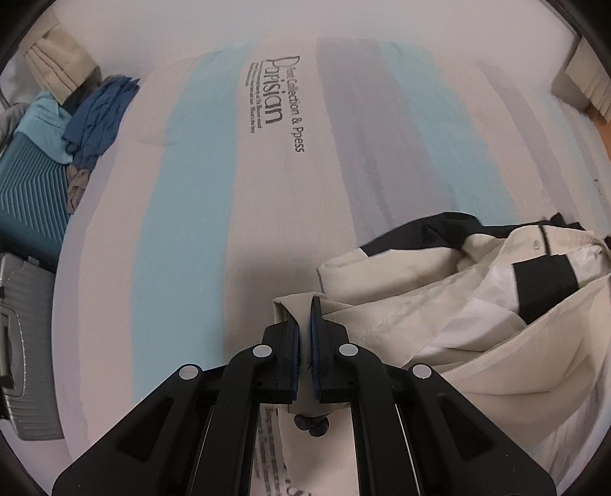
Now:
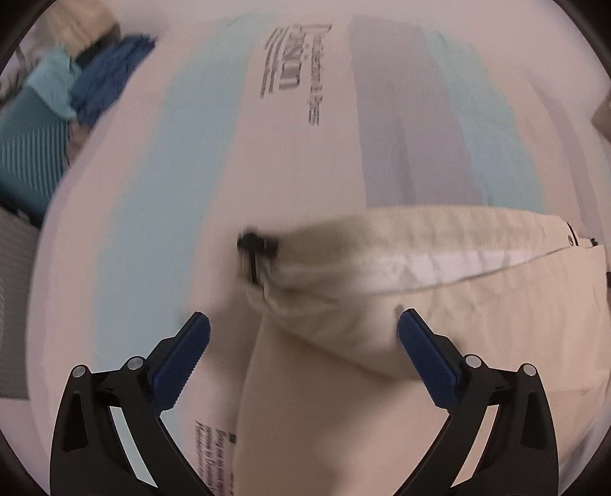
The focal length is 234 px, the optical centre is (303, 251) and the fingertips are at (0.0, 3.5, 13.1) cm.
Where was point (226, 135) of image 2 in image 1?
[227, 170]
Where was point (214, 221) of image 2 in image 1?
[231, 246]
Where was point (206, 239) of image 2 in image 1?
[227, 262]
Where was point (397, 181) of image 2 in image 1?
[373, 193]
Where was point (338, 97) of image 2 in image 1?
[316, 125]
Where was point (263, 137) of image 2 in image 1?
[259, 171]
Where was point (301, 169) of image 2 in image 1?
[294, 195]
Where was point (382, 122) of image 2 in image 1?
[356, 143]
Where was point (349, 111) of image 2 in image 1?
[327, 138]
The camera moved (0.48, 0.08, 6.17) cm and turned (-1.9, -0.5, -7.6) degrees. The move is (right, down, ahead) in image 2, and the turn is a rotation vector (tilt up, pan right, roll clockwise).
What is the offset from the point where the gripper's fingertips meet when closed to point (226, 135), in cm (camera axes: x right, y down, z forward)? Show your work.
Match in image 1: (227, 170)
Lens distortion: too large to triangulate
Estimated depth ≈ 25.1 cm
Right of the camera ≈ -9.4 cm
Down from the camera ≈ -14.2 cm
From the fingertips = (right, down, depth) − fingertips = (-9.4, -14.2, 25.1) − (0.0, 3.5, 13.1) = (-9.4, -17.7, 12.0) cm
Between the fingers? no
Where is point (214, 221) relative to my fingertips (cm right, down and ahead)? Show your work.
Match in image 1: (231, 246)
Lens distortion: too large to triangulate
Estimated depth ≈ 21.3 cm
Right of the camera ≈ -8.6 cm
Down from the camera ≈ -2.8 cm
From the fingertips = (right, down, depth) − fingertips = (-8.6, -2.8, 21.3) − (0.0, 3.5, 13.1) = (-8.6, -6.3, 8.2) cm
Between the fingers? no
